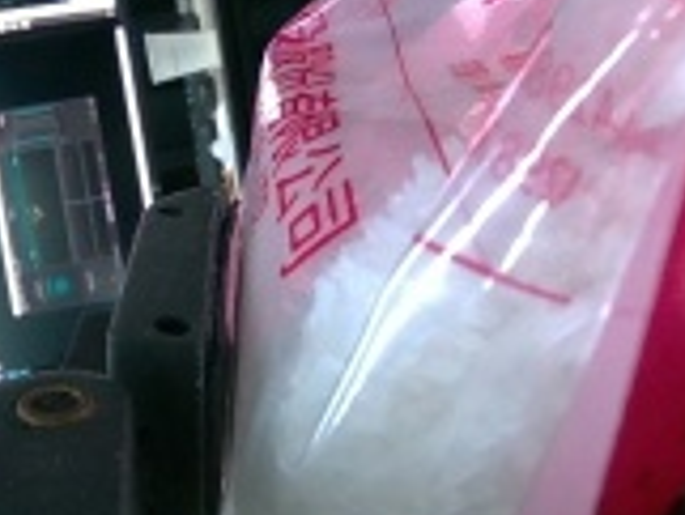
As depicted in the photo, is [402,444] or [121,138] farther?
[121,138]

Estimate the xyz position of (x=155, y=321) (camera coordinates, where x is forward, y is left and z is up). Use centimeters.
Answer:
(8.5, 1.8, -0.6)

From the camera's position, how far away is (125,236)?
5.926 feet

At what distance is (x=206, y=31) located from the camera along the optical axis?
1.41m

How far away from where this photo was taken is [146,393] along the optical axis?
0.08 meters

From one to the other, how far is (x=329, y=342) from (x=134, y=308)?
0.02m

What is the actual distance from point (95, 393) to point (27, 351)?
1.87 m

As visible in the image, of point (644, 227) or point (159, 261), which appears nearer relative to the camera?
point (644, 227)

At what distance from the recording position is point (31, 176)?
178.3 cm

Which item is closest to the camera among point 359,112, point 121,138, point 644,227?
point 644,227

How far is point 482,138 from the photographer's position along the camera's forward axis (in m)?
0.07

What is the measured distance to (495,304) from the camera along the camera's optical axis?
2.50 inches

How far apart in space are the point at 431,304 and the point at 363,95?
25mm

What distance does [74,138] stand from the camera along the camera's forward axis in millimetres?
1777

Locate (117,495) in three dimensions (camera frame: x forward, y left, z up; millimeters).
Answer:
(64, 16, -17)

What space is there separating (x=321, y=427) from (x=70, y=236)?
181.3cm

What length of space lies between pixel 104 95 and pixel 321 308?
1.79 meters

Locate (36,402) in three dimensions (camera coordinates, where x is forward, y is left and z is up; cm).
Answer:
(7.4, 2.5, -1.2)

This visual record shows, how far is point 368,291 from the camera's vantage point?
71 millimetres

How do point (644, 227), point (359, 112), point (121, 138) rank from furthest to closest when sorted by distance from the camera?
point (121, 138) → point (359, 112) → point (644, 227)

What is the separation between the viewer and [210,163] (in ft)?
5.16

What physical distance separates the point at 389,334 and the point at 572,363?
0.01 m
